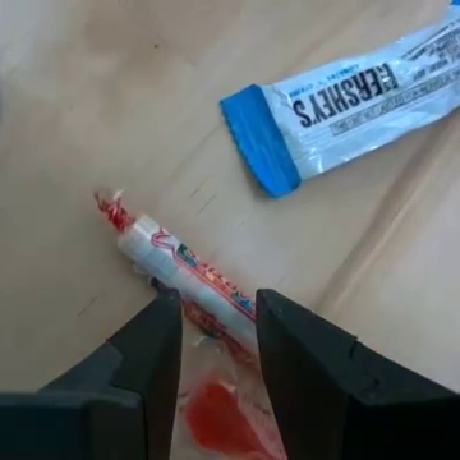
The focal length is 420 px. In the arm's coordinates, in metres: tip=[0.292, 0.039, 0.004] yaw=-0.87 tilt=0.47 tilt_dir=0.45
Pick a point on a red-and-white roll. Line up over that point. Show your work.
Red-and-white roll: pixel (179, 261)
Spot straight below the gripper: (216, 304)
Offset right in the picture ~ -0.010 m
Offset up in the picture ~ 0.011 m
Picture right, in the arm's axes = (cos(yaw), sin(yaw)) = (cos(-0.87), sin(-0.87)) = (0.645, -0.764)
Picture up, in the arm's axes = (-sin(yaw), cos(yaw)) = (0.764, 0.645)
Move = offset right * picture right + offset up * picture up = -0.010 * (0.645, -0.764) + 0.011 * (0.764, 0.645) = (0.002, 0.015) m
Target = tip + move = (0.292, 0.039) + (0.002, 0.015) = (0.294, 0.054) m
Length of the move = sqrt(0.002**2 + 0.015**2) = 0.015 m
Lined up before the move (within 0.02 m)? 0.015 < 0.02, so yes
